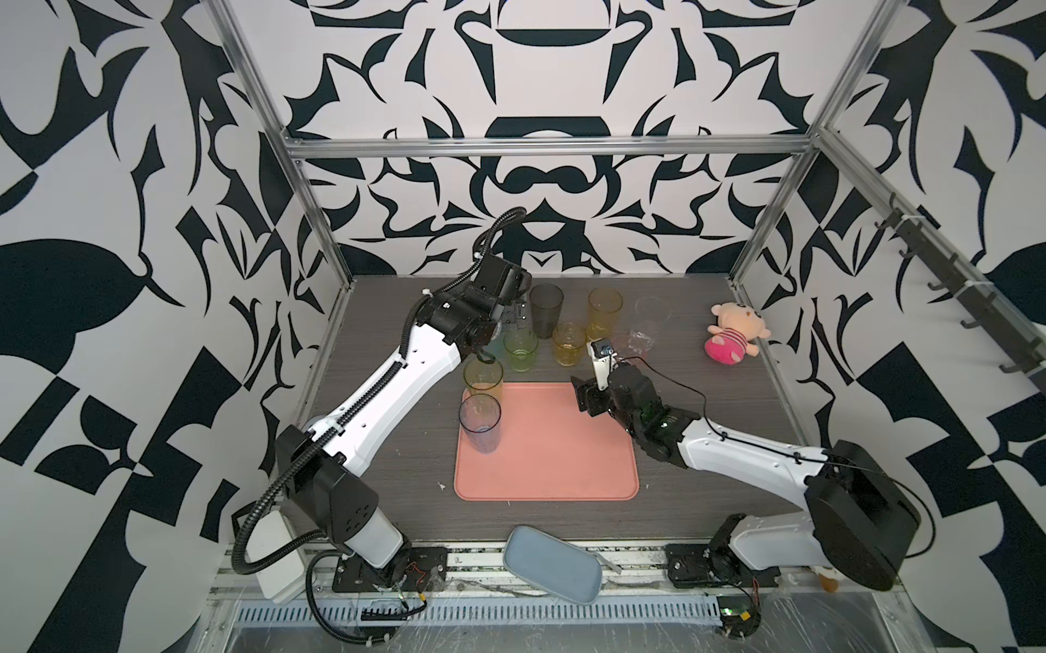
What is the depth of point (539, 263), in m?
1.26
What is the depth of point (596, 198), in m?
1.10
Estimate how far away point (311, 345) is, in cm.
110.0
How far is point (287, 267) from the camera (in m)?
1.00
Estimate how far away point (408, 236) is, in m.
1.16
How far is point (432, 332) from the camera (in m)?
0.51
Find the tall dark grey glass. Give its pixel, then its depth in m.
(548, 298), 1.015 m
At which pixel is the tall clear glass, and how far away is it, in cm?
(650, 312), 98.1 cm
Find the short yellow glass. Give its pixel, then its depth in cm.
(567, 338), 104.6 cm
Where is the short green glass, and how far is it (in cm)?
(521, 349), 106.1 cm
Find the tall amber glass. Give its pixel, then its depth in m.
(604, 302), 1.002 m
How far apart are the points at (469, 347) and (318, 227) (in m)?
0.80
